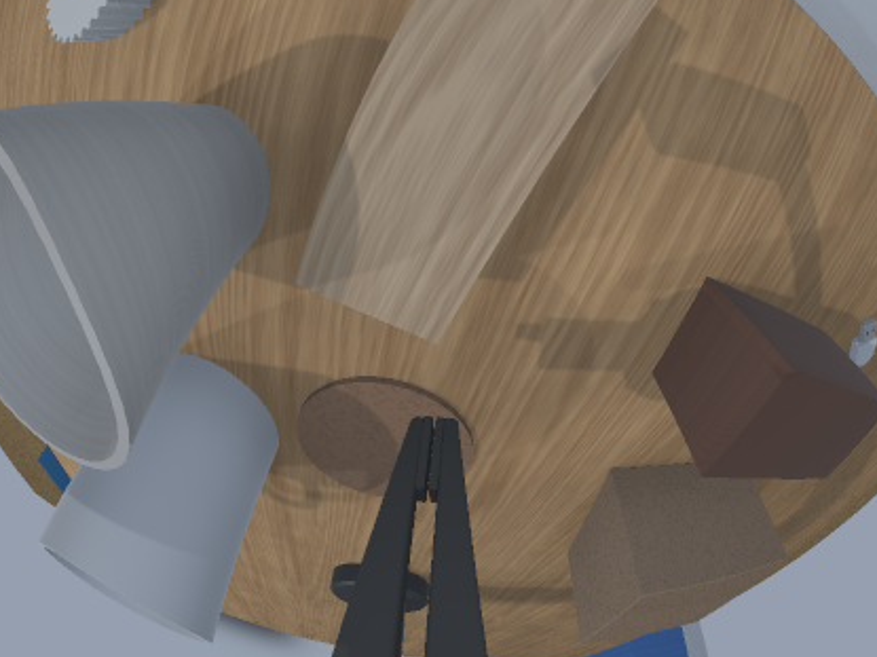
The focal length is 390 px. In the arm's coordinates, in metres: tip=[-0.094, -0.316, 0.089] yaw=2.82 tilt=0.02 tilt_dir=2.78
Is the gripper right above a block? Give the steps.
Block: pixel (472, 108)
Going straight down, the gripper lands at: (445, 322)
Error right in the image ≈ 0.008 m
Error up in the image ≈ 0.077 m
Image right, in the arm's axes = (cos(yaw), sin(yaw)) = (cos(2.82), sin(2.82)) = (-0.949, 0.316)
Image up, in the arm's axes = (-sin(yaw), cos(yaw)) = (-0.316, -0.949)
Move = error right · image right + error up · image up = 0.008 · (-0.949, 0.316) + 0.077 · (-0.316, -0.949) = (-0.032, -0.071) m
Target = tip + move = (-0.094, -0.316) + (-0.032, -0.071) = (-0.126, -0.387) m
Length of the move = √((-0.032)² + (-0.071)²) = 0.078 m
Lined up (within 0.02 m)? 0.078 ≥ 0.02, so no
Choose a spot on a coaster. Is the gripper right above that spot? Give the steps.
Coaster: pixel (368, 427)
Going straight down, the gripper lands at: (445, 322)
Error right in the image ≈ -0.037 m
Error up in the image ≈ -0.054 m
Image right, in the arm's axes = (cos(yaw), sin(yaw)) = (cos(2.82), sin(2.82)) = (-0.949, 0.316)
Image up, in the arm's axes = (-sin(yaw), cos(yaw)) = (-0.316, -0.949)
Move = error right · image right + error up · image up = -0.037 · (-0.949, 0.316) + (-0.054) · (-0.316, -0.949) = (0.052, 0.040) m
Target = tip + move = (-0.094, -0.316) + (0.052, 0.040) = (-0.042, -0.276) m
Length of the move = √(0.052² + 0.040²) = 0.066 m
Lined up (within 0.02 m)? 0.066 ≥ 0.02, so no
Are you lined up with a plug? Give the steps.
Plug: pixel (865, 343)
Going straight down, the gripper lands at: (445, 322)
Error right in the image ≈ 0.230 m
Error up in the image ≈ 0.004 m
Image right, in the arm's axes = (cos(yaw), sin(yaw)) = (cos(2.82), sin(2.82)) = (-0.949, 0.316)
Image up, in the arm's axes = (-sin(yaw), cos(yaw)) = (-0.316, -0.949)
Move = error right · image right + error up · image up = 0.230 · (-0.949, 0.316) + 0.004 · (-0.316, -0.949) = (-0.220, 0.069) m
Target = tip + move = (-0.094, -0.316) + (-0.220, 0.069) = (-0.314, -0.247) m
Length of the move = √((-0.220)² + 0.069²) = 0.231 m
Lined up (within 0.02 m)? 0.231 ≥ 0.02, so no
